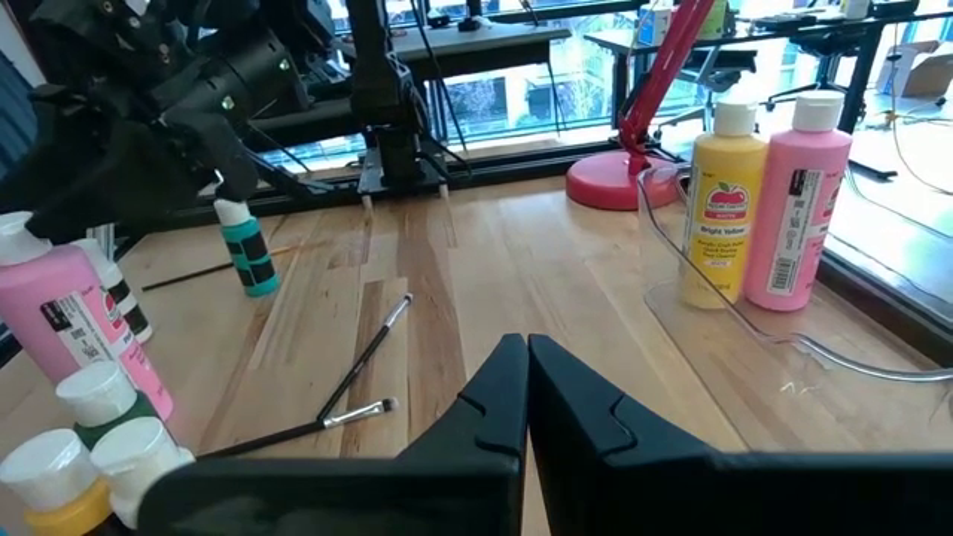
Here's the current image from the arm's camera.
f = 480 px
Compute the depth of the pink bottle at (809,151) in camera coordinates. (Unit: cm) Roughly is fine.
about 32 cm
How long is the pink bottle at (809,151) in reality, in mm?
about 167 mm
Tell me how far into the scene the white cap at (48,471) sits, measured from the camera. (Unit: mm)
about 197 mm
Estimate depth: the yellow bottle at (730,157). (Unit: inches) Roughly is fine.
about 13 in
